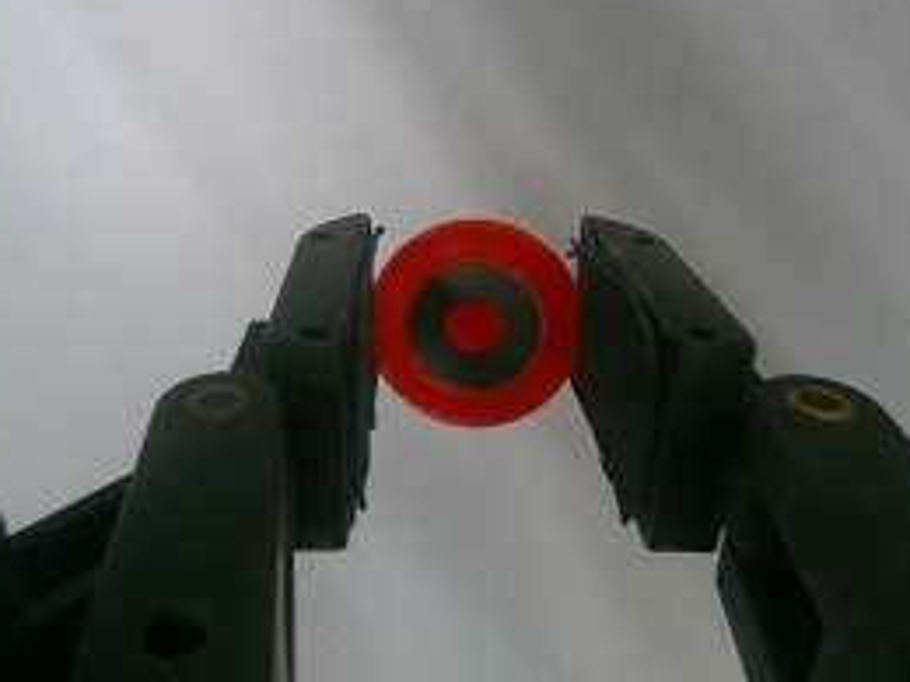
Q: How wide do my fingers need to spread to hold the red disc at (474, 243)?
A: I'd say 23 mm.
